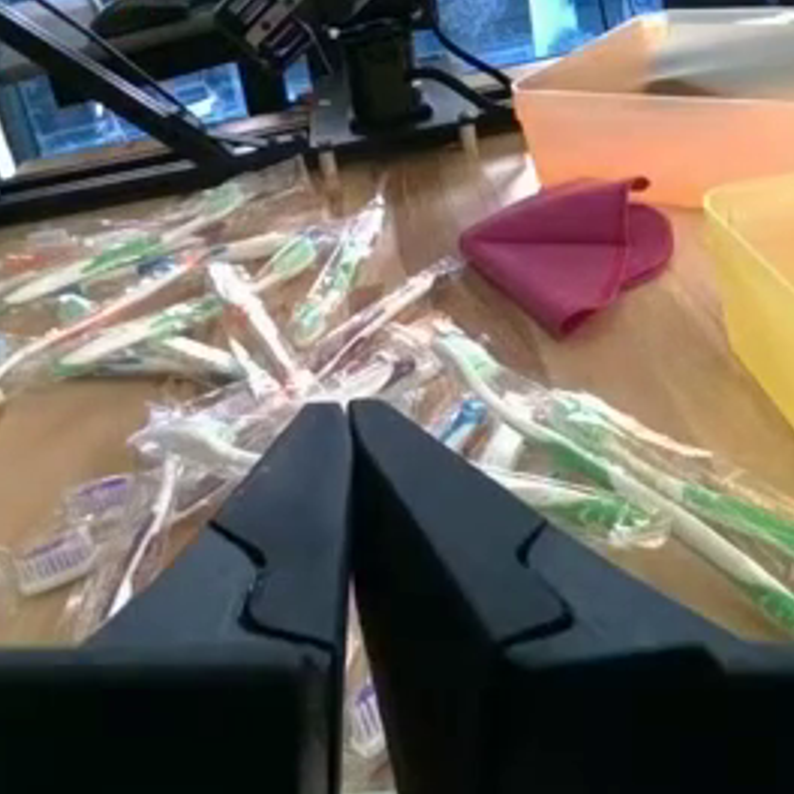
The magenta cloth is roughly 8.5 centimetres across.
